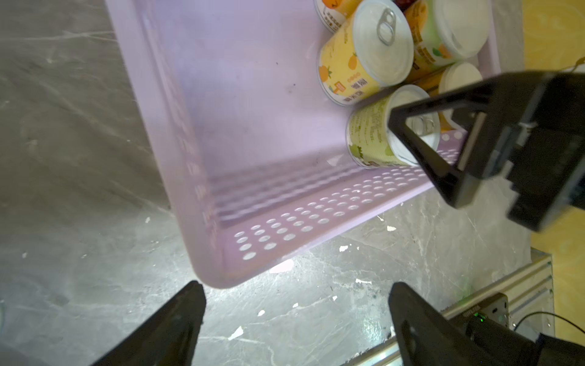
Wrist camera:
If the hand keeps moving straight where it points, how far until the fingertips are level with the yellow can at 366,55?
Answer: 14.5 cm from the fingertips.
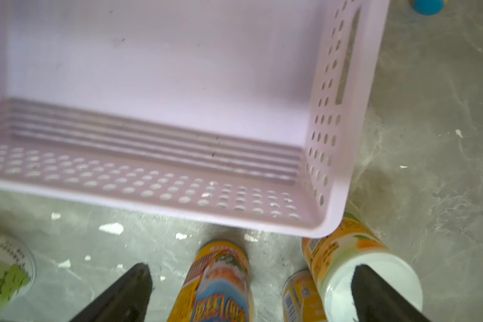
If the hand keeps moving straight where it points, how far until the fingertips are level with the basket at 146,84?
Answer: 16.6 cm from the fingertips.
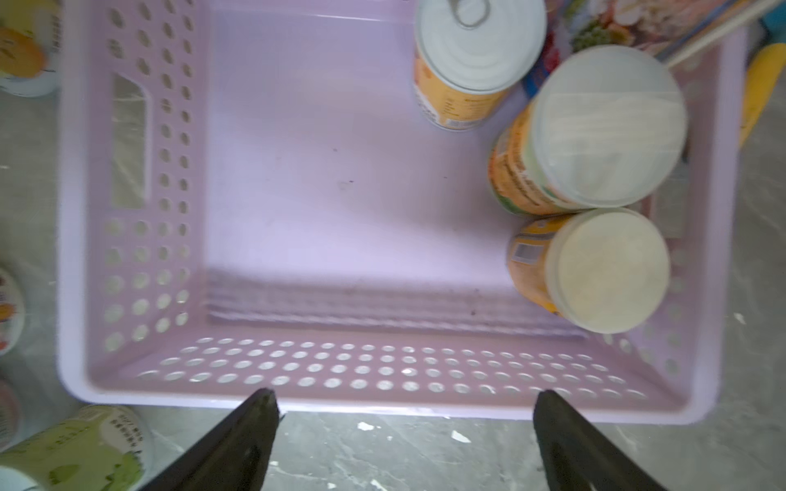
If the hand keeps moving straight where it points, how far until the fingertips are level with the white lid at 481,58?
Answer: 12.6 cm from the fingertips.
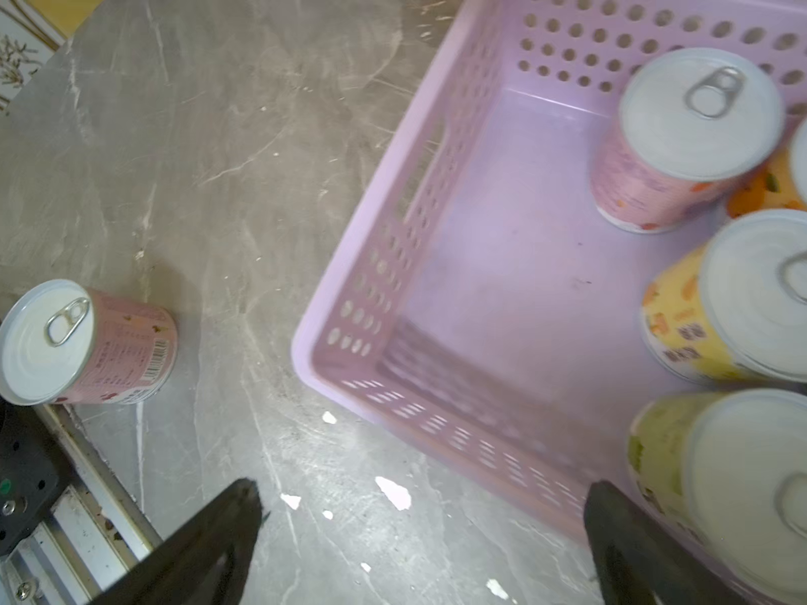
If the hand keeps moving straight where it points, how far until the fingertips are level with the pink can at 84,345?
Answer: 11.4 cm from the fingertips.
